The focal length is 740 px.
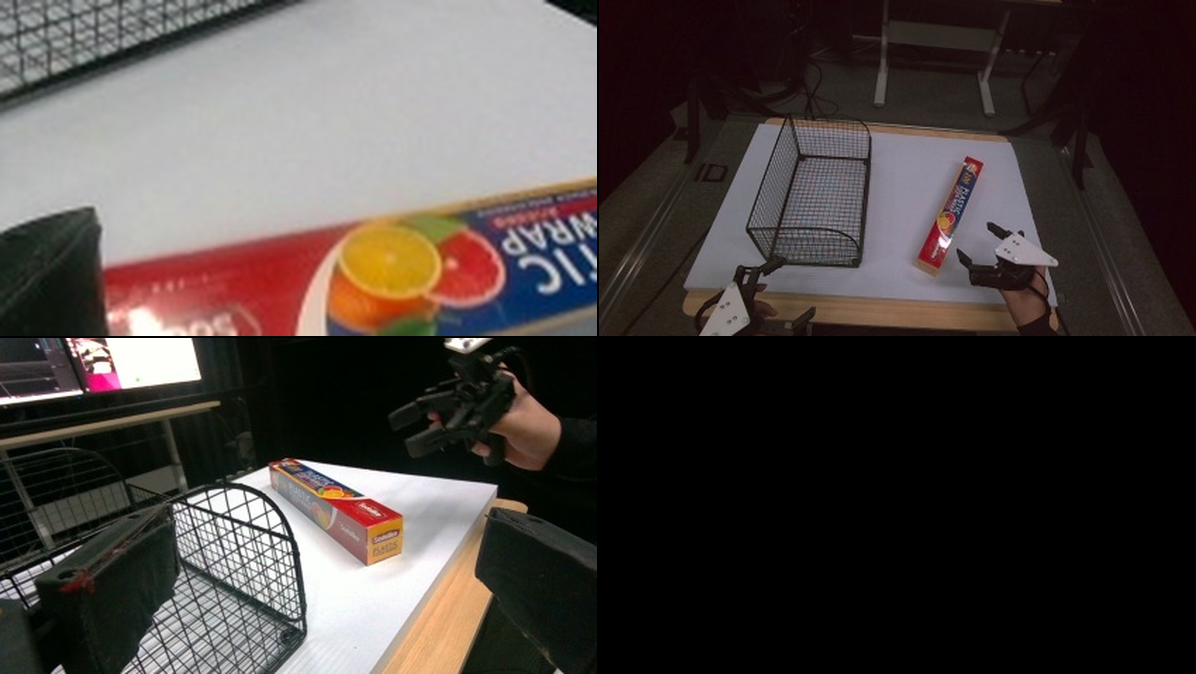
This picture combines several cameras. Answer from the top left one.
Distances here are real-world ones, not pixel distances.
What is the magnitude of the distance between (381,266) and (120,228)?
0.114 meters

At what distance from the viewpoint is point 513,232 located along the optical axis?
0.752ft

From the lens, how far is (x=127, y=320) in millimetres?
181

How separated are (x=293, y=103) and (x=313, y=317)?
0.605ft

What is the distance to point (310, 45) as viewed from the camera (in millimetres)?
405

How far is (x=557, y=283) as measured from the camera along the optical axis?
0.706 ft

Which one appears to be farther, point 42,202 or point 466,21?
point 466,21

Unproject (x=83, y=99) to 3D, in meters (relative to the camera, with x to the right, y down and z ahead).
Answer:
(-0.095, -0.030, 0.336)

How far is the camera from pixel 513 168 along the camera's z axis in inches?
13.78

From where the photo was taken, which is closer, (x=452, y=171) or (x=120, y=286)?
(x=120, y=286)

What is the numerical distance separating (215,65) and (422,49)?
0.123 m

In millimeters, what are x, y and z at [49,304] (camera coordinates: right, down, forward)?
(-26, 14, 78)

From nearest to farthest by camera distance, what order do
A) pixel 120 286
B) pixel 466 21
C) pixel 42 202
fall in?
pixel 120 286 < pixel 42 202 < pixel 466 21

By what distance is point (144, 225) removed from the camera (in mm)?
282

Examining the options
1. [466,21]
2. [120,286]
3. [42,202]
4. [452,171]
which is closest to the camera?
[120,286]

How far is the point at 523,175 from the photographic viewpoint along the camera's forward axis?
34.8 cm

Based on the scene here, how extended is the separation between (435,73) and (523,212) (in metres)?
0.181

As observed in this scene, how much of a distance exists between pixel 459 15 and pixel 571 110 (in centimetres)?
10.3

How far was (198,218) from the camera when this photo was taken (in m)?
0.289

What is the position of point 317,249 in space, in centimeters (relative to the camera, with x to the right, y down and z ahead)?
(0.6, 2.3, 21.0)

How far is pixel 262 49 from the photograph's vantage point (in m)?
0.395

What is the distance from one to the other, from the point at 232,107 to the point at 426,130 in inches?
3.73

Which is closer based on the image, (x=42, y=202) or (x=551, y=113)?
(x=42, y=202)
